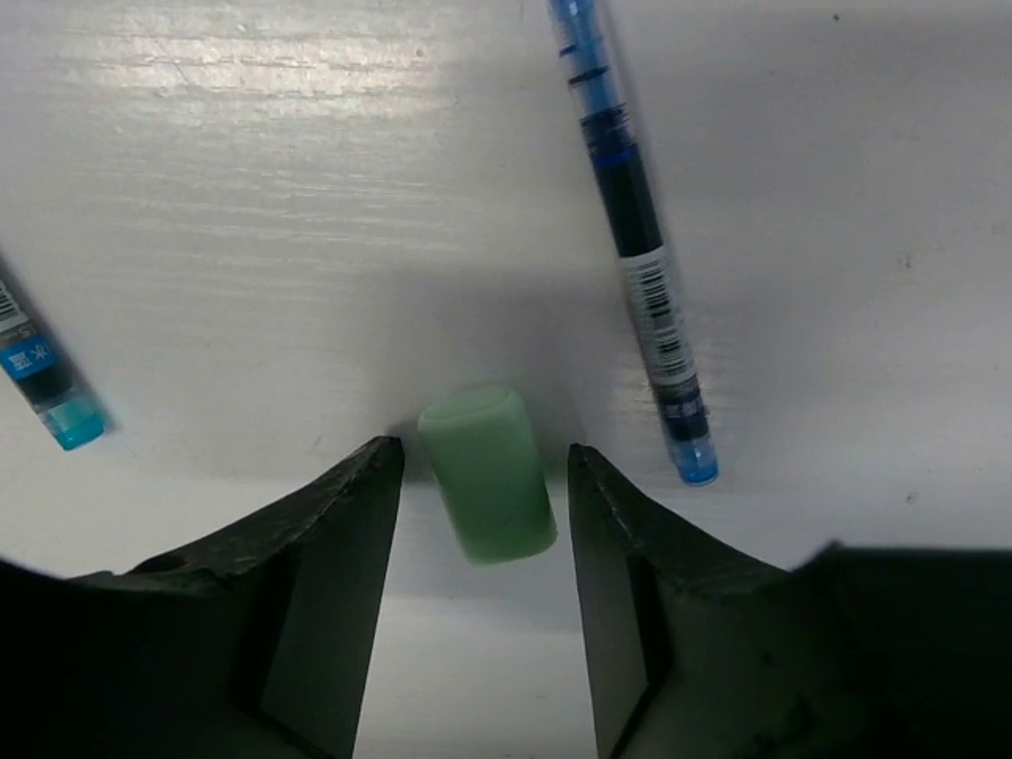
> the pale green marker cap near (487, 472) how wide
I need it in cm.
Approx. 2.3 centimetres.
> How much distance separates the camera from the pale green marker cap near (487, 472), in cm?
Approx. 13.3 centimetres.
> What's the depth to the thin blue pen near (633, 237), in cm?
Approx. 12.5 centimetres.
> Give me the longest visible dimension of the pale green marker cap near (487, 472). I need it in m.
Approx. 0.040 metres.
